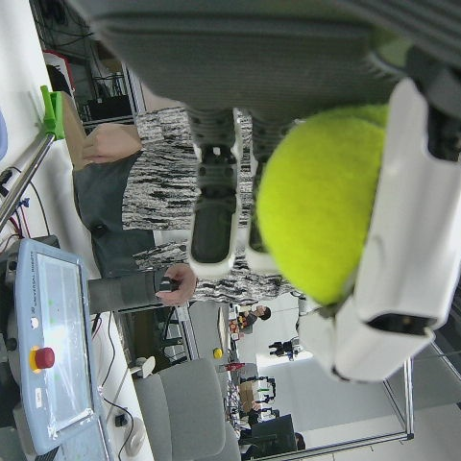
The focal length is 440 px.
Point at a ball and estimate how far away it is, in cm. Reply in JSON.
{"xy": [317, 191], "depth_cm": 10.4}
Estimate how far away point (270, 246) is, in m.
0.118
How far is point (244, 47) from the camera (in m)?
0.083
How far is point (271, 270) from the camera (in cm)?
18.2
